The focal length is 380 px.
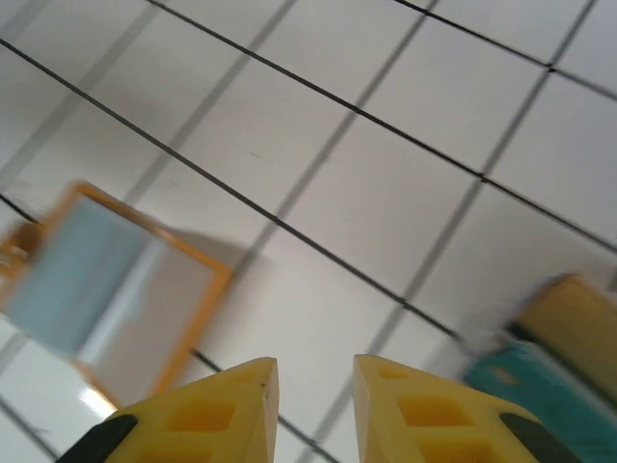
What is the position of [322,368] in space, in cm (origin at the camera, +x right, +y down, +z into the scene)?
(0.9, 8.1, 23.2)

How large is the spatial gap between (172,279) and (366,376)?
20.6 cm

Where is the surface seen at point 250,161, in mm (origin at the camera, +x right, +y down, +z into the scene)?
(-42, -53, 274)

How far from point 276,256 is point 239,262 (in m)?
0.025

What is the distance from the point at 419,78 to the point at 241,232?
0.561ft

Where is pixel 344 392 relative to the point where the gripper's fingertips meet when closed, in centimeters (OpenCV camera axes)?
(2.0, 5.9, 13.5)

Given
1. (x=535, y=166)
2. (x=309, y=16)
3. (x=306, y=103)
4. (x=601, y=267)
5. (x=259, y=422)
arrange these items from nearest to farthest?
(x=259, y=422), (x=601, y=267), (x=535, y=166), (x=306, y=103), (x=309, y=16)

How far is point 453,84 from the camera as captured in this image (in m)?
0.273

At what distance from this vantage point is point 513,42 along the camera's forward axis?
0.277 meters

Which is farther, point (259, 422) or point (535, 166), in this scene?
point (535, 166)

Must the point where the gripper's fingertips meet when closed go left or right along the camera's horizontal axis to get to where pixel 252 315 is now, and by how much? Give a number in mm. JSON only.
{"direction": "left", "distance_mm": 38}

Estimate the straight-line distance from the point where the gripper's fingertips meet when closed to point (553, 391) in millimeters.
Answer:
130

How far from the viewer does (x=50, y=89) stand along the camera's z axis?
309 millimetres

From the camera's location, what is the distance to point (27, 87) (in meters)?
0.311

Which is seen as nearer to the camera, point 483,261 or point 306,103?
point 483,261

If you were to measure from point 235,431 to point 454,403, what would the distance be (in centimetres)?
3.9

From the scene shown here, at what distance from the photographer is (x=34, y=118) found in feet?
0.993

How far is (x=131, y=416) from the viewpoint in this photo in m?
0.064

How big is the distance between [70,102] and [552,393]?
372mm

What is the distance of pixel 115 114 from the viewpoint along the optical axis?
11.66 inches

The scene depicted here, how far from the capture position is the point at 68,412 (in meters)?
0.240

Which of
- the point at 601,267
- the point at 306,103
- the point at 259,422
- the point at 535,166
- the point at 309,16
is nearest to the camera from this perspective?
the point at 259,422

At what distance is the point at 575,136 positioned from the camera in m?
0.254

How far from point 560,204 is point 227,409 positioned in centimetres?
25.5

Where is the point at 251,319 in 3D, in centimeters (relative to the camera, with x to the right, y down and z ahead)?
(-3.7, 5.4, 24.4)

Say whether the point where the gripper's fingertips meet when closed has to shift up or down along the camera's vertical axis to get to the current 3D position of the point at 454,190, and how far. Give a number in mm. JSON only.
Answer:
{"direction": "up", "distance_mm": 64}
